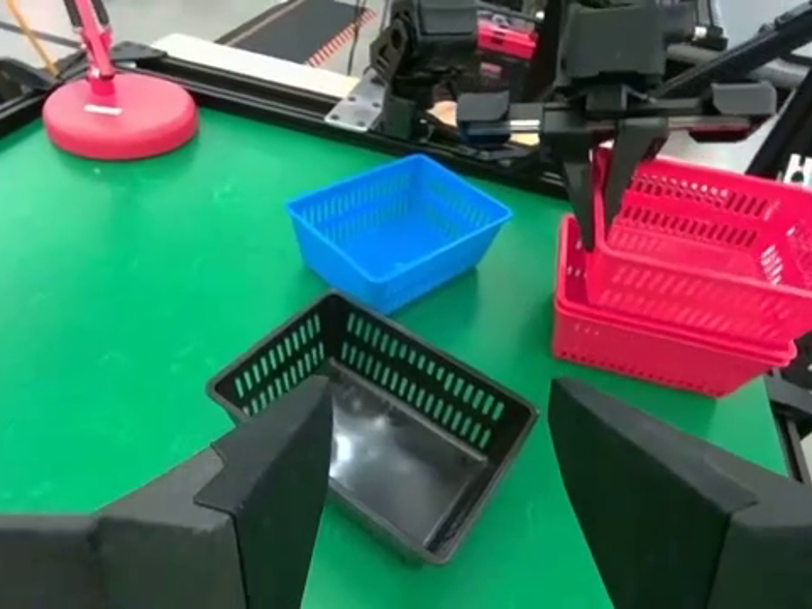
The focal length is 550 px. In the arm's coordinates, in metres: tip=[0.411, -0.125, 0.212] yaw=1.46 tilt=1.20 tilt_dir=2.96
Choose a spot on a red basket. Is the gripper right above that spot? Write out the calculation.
Red basket: at (713, 229)
Spot straight below the gripper: below the image
Gap right in the image ≈ 0.267 m
Gap up in the image ≈ 0.289 m
Image right, in the arm's axes = (cos(yaw), sin(yaw)) = (cos(1.46), sin(1.46)) = (0.111, 0.994)
Image up, in the arm's axes = (-sin(yaw), cos(yaw)) = (-0.994, 0.111)
Move = gap right * image right + gap up * image up = 0.267 * (0.111, 0.994) + 0.289 * (-0.994, 0.111) = (-0.258, 0.297) m
Target = tip + move = (0.411, -0.125) + (-0.258, 0.297) = (0.153, 0.172) m
Distance to move = sqrt((-0.258)^2 + 0.297^2) = 0.393 m
Lined up (within 0.02 m)? 0.393 >= 0.02, so no
